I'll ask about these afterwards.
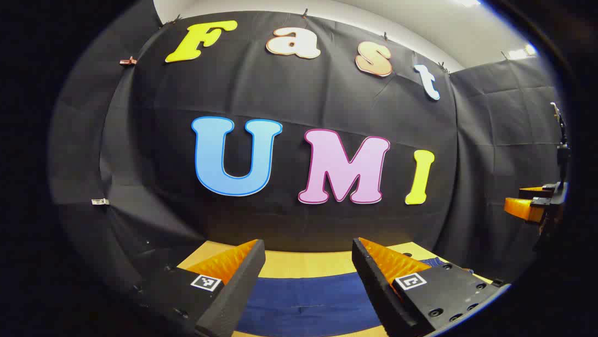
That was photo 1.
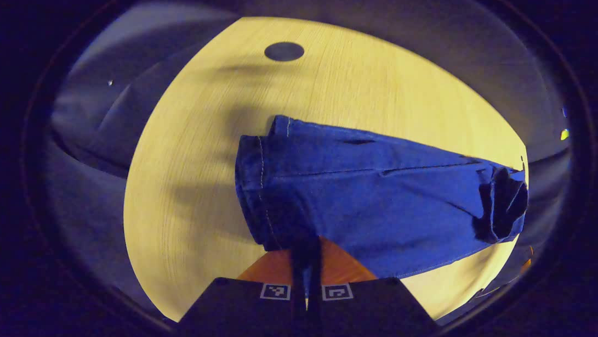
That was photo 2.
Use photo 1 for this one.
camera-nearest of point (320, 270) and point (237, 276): point (237, 276)
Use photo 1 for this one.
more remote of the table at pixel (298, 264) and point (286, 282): table at pixel (298, 264)
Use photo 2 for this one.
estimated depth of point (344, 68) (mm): 187
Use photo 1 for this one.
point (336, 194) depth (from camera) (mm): 620
